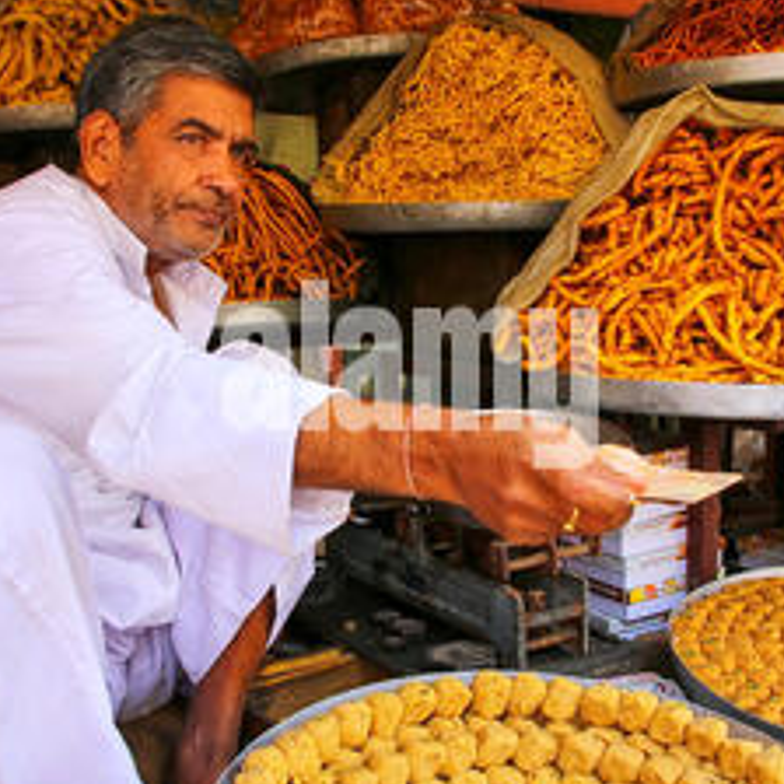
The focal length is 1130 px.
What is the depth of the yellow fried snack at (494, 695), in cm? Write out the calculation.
Edges: (491, 670), (491, 720)
Real size ≈ 7.5 cm
Size in pixels = 720 - 670 = 50 px
Depth = focal length · real size / size in pixels = 1130 · 7.5 / 50 = 169.5 cm
